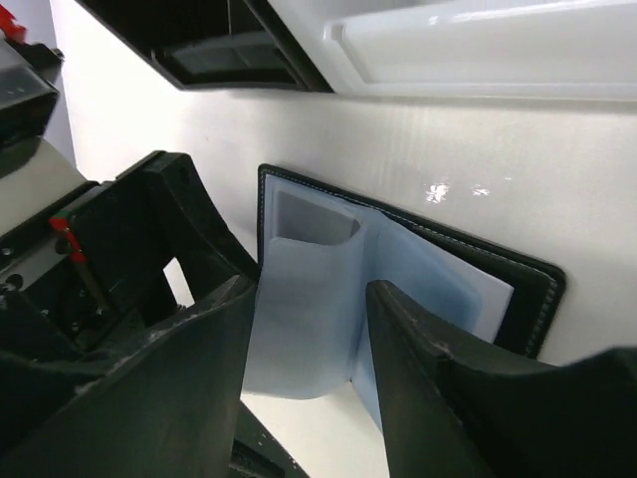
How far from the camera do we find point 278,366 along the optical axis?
165 millimetres

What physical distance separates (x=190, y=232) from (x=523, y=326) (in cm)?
13.9

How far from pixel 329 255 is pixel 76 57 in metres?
0.452

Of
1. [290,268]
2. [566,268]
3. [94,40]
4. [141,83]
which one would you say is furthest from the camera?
[94,40]

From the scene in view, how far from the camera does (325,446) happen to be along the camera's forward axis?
9.86 inches

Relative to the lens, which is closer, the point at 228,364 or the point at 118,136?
the point at 228,364

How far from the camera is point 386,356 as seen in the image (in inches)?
4.21

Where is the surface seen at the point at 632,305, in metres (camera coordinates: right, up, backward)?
(0.094, -0.021, -0.115)

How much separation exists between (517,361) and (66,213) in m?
0.151

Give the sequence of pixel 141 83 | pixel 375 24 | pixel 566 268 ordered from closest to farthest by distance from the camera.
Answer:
pixel 375 24 < pixel 566 268 < pixel 141 83

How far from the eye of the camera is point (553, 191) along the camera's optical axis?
0.123 meters

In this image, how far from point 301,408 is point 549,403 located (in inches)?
9.63

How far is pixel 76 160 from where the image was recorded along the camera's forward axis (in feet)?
1.788

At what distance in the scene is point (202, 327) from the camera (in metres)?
0.091

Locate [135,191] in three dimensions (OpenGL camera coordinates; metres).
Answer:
(-0.078, 0.019, -0.169)

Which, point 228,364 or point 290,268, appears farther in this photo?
point 290,268

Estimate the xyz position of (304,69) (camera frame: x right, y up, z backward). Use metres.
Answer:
(-0.004, 0.058, -0.135)

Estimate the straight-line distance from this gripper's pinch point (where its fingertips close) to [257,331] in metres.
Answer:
0.033

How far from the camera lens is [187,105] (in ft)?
0.920

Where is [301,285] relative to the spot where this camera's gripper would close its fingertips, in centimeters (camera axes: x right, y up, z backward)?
(-0.4, -0.2, -1.1)

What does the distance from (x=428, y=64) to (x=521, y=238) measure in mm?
68

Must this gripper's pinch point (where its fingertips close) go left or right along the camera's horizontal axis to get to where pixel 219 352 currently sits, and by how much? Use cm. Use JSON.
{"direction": "left", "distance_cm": 2.1}

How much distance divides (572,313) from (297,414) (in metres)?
0.197

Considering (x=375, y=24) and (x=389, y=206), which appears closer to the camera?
(x=375, y=24)

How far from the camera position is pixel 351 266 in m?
0.163

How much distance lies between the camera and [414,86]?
11.6cm

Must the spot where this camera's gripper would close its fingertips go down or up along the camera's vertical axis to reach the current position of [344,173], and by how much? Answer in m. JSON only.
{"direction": "up", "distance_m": 0.048}
